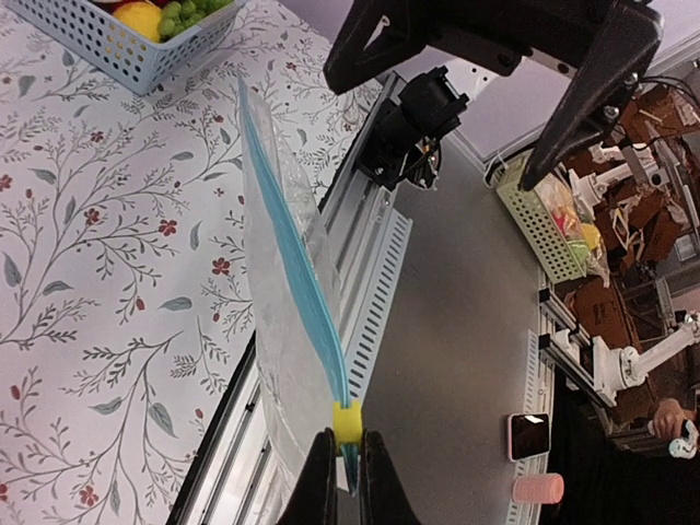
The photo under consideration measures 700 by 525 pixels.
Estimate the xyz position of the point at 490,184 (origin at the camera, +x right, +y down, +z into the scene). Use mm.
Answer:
(309, -158, 750)

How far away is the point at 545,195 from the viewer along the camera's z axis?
0.70 m

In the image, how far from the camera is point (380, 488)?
6.6 centimetres

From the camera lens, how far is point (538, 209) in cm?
70.6

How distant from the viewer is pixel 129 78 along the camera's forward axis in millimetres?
318

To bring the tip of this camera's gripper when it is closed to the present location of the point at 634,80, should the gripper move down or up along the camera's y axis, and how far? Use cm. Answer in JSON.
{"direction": "up", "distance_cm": 11.8}

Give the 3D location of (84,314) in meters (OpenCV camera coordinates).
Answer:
(-0.211, 0.046, 0.248)

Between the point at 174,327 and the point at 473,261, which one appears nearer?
the point at 174,327

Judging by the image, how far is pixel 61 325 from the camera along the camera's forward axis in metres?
0.23

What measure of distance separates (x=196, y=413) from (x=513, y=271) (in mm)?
611

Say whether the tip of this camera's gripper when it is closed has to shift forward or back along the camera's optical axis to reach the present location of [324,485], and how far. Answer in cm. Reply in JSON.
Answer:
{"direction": "back", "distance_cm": 2.6}

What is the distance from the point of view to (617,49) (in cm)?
8.8

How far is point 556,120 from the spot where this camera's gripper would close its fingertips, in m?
0.12

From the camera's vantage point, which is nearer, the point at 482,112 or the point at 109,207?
the point at 109,207

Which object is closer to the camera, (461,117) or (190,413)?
(190,413)

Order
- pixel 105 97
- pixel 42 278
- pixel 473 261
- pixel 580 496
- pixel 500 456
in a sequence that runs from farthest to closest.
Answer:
1. pixel 580 496
2. pixel 473 261
3. pixel 500 456
4. pixel 105 97
5. pixel 42 278

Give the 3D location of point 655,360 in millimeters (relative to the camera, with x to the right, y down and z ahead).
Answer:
(683, 227, 606)

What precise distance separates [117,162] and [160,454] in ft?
0.87

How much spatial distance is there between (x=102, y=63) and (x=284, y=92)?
24.7cm

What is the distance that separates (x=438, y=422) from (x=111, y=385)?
0.37 metres

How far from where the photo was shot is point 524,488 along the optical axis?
17.86 inches

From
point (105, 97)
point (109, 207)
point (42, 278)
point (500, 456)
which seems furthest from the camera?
point (500, 456)

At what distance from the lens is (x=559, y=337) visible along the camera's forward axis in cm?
70.6

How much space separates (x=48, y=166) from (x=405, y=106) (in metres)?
0.46

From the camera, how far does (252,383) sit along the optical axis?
1.036ft

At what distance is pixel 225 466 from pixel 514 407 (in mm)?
466

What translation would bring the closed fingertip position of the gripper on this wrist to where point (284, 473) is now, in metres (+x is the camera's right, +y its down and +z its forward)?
(-0.056, 0.143, 0.202)
